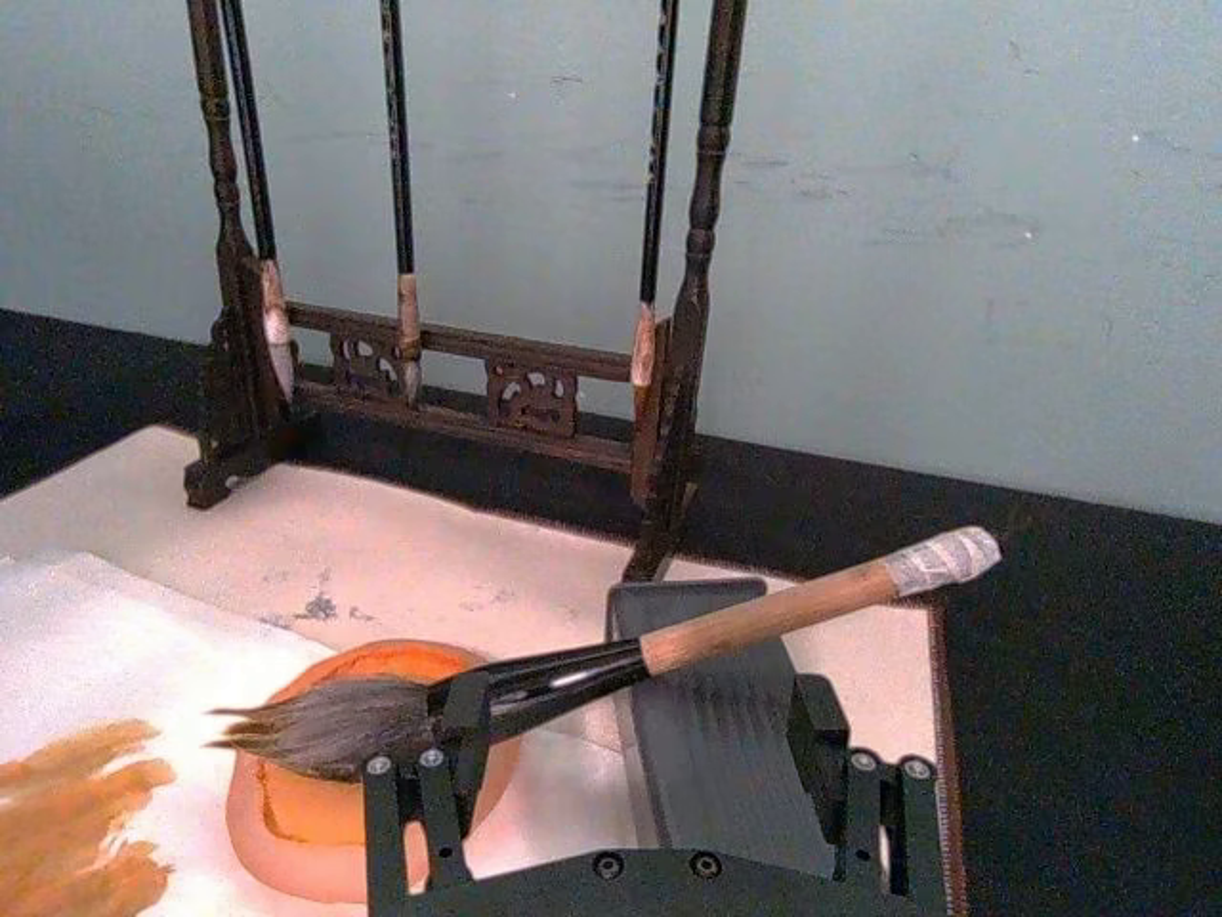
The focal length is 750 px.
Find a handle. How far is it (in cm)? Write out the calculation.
Position in the image: (957, 554)
Opposite edges: (644, 660), (996, 543)
Size in pixels = sqrt((996 - 644)**2 + (660 - 543)**2) = 371 px
Real size ~ 11.5 cm
Depth = focal length * real size / size in pixels = 750 * 11.5 / 371 = 23.2 cm
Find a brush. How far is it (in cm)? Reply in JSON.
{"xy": [319, 734], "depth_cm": 25.4}
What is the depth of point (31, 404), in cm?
53.3
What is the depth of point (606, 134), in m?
0.47
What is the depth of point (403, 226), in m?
0.35
